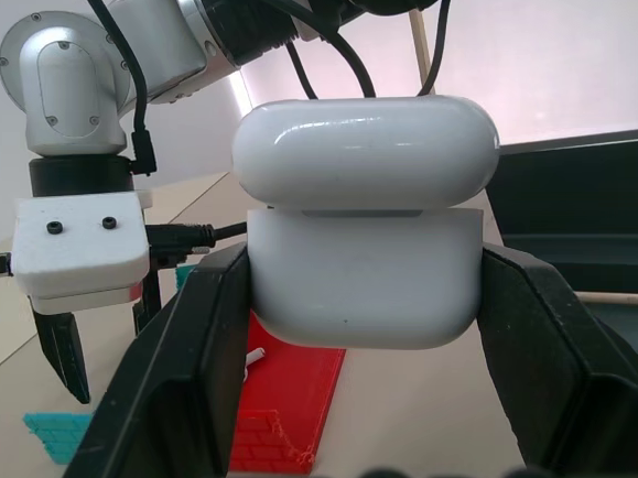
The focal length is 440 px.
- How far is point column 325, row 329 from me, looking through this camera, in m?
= 0.09
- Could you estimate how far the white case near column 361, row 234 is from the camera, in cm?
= 9
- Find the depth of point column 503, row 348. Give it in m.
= 0.08
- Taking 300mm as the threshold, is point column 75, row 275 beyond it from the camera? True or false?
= false
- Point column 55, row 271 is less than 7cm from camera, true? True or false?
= false
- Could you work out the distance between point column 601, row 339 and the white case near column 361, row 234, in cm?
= 4
